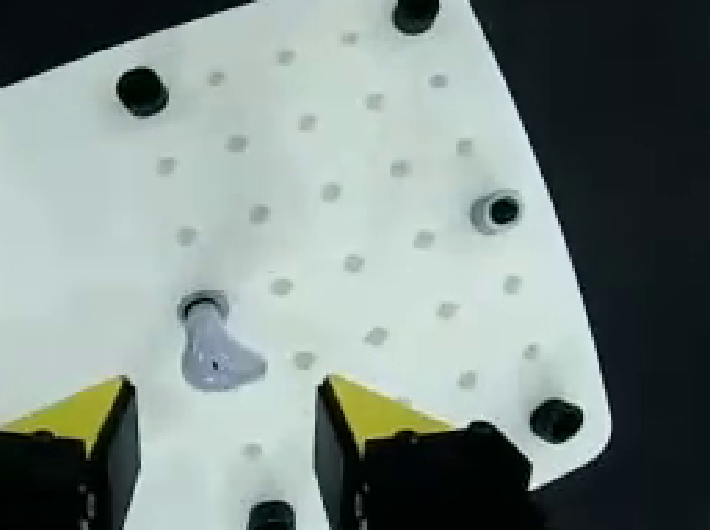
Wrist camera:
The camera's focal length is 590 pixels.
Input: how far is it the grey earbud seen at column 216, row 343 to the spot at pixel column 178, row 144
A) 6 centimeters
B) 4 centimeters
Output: A) 6 centimeters
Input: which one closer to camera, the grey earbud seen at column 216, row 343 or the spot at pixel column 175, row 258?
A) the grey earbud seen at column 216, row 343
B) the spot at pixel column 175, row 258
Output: A) the grey earbud seen at column 216, row 343
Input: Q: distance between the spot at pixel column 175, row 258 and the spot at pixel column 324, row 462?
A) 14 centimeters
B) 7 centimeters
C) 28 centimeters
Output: B) 7 centimeters
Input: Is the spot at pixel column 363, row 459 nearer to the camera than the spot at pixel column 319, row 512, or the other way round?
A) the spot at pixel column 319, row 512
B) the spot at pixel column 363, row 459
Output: B) the spot at pixel column 363, row 459
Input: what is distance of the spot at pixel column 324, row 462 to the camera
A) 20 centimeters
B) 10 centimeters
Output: B) 10 centimeters
